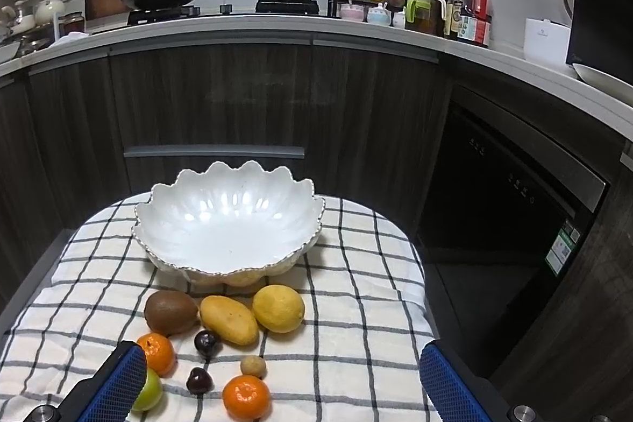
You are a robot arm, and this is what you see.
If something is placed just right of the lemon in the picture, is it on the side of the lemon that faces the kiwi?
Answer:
No
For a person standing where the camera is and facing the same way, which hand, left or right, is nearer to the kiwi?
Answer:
Left
